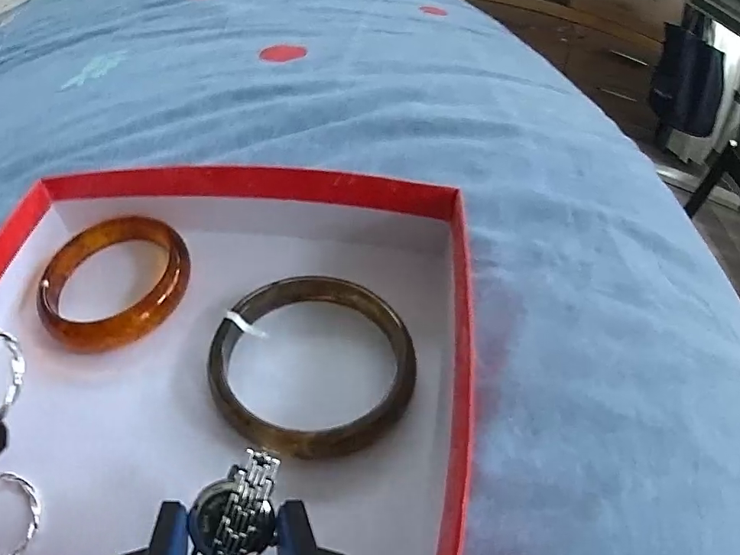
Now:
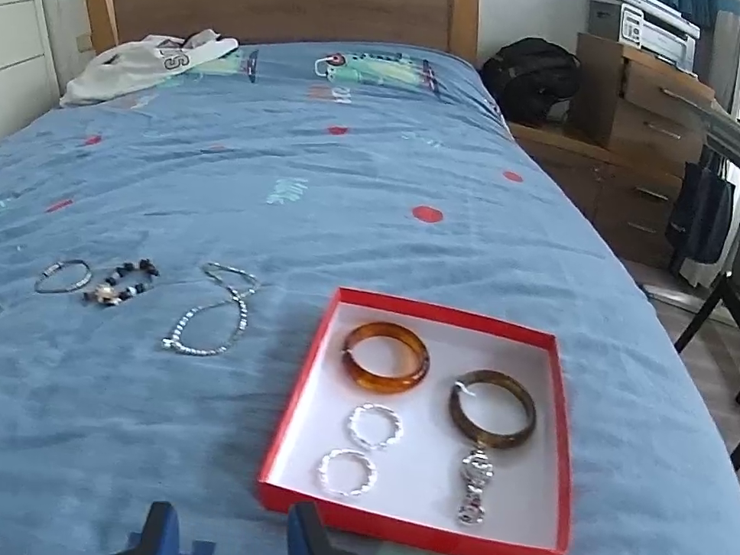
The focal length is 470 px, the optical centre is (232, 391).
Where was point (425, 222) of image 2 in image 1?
[275, 62]
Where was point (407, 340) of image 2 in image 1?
[164, 241]
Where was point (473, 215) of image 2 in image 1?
[357, 47]
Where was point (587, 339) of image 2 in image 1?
[546, 201]
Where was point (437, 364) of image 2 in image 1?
[206, 278]
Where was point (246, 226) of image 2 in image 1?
[18, 125]
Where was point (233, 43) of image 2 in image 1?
out of view
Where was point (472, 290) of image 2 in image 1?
[322, 136]
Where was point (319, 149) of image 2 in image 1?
[166, 14]
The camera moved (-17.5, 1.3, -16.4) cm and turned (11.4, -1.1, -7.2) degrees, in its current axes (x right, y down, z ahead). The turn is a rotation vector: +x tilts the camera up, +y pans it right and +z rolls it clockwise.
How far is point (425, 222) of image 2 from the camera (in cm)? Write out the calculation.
Match in image 1: (275, 62)
Lens distortion: too large to triangulate
Estimated depth: about 54.1 cm
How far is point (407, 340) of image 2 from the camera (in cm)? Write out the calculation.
Match in image 1: (164, 241)
Lens distortion: too large to triangulate
Estimated depth: about 38.8 cm
